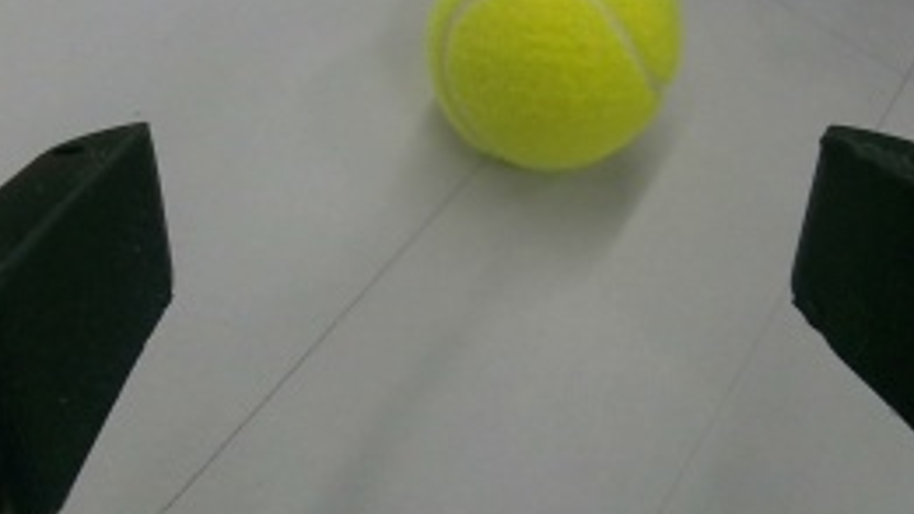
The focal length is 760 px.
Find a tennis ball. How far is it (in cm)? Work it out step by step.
Position in the image: (555, 15)
Edges: (428, 43), (681, 43)
Apparent span = 681 − 428 = 253 px
Actual span ≈ 6.4 cm
Depth = focal length × actual span ÷ apparent span = 760 × 6.4 ÷ 253 = 19.2 cm
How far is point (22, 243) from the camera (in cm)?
7.0
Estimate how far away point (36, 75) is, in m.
0.225
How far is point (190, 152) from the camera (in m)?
0.218
